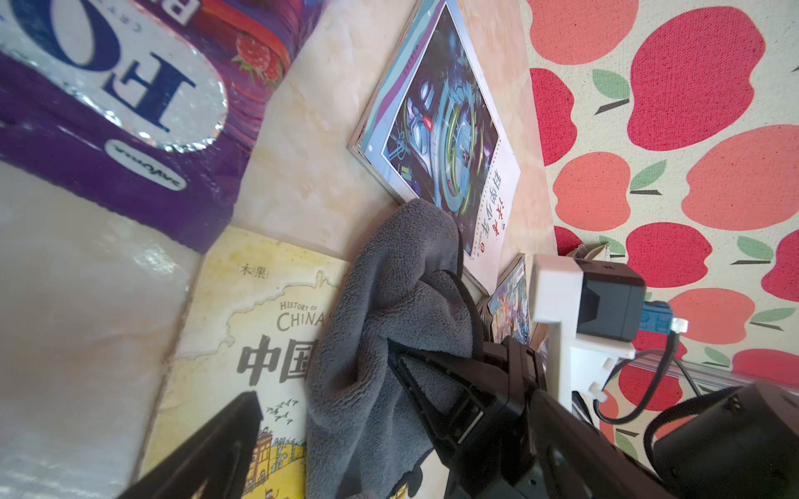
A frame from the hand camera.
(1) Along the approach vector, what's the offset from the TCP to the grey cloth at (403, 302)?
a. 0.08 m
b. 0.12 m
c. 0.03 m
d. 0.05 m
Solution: a
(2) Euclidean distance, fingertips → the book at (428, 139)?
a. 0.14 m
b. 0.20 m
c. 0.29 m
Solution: b
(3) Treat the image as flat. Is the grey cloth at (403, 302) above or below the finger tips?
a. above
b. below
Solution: a
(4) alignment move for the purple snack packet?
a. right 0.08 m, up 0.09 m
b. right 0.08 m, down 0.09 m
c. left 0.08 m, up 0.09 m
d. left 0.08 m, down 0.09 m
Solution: c
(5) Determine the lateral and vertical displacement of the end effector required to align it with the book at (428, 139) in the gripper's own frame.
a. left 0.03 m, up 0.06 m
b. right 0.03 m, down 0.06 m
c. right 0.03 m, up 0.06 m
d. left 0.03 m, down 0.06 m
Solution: c
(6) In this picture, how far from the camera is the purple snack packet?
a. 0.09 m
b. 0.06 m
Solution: a
